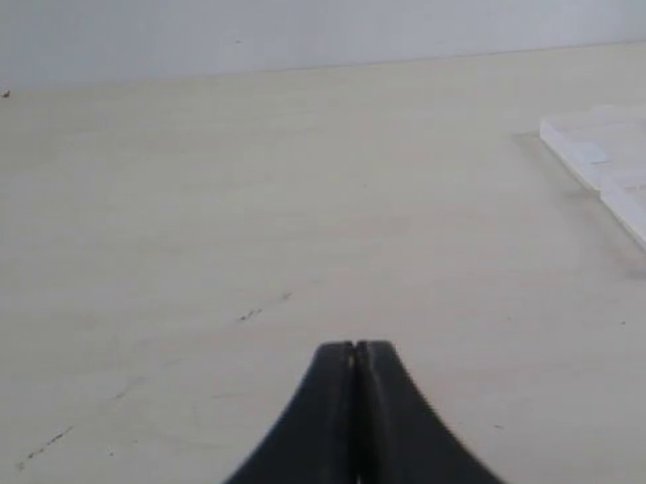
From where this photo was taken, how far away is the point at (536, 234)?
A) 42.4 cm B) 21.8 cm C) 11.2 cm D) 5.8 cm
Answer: A
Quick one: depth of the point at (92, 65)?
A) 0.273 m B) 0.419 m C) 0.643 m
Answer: C
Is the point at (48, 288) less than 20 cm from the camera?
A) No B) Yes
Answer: A
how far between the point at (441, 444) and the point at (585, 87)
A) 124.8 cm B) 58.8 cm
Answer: B
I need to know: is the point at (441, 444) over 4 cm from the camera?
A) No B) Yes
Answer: B
